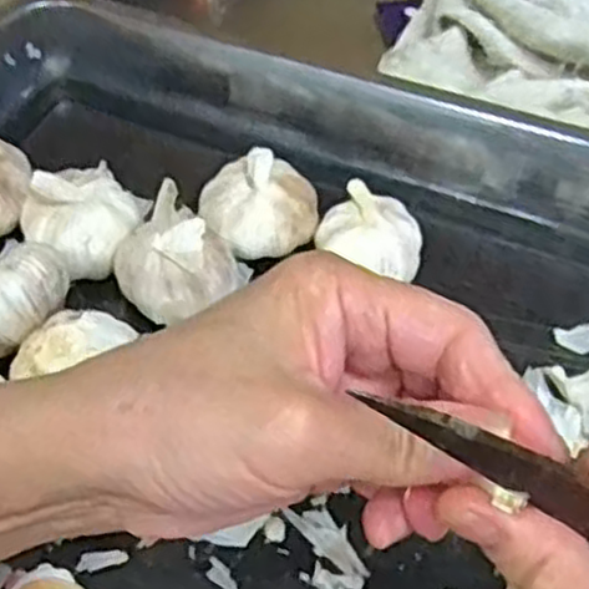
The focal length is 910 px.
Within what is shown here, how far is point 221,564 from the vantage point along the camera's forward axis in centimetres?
35.4

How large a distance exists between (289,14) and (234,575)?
0.57m

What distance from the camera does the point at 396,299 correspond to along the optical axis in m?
0.24

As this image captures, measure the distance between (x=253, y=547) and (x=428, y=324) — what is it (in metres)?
0.16

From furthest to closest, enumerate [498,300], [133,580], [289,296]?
[498,300] → [133,580] → [289,296]

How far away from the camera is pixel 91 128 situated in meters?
0.57

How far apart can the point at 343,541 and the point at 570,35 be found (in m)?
0.32

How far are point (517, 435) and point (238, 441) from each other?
67mm

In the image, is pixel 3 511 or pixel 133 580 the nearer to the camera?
pixel 3 511

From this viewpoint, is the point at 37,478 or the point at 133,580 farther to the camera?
the point at 133,580

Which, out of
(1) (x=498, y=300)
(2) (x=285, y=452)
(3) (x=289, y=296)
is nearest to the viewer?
(2) (x=285, y=452)

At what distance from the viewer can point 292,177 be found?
1.513 ft

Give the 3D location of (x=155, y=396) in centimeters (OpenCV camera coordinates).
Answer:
(-3.4, 2.5, 21.7)

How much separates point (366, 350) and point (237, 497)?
53mm

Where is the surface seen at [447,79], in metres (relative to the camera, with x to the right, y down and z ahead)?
(0.089, -0.125, 0.556)

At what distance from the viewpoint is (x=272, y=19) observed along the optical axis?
811mm

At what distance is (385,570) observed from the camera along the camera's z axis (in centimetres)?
35.5

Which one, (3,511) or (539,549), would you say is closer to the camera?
(539,549)

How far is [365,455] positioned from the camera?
0.719ft

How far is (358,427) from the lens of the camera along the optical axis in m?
0.22

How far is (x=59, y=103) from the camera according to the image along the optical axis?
55.9 centimetres

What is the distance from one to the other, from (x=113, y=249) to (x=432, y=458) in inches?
10.42

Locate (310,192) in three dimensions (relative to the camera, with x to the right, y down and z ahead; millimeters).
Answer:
(8, -50, 465)
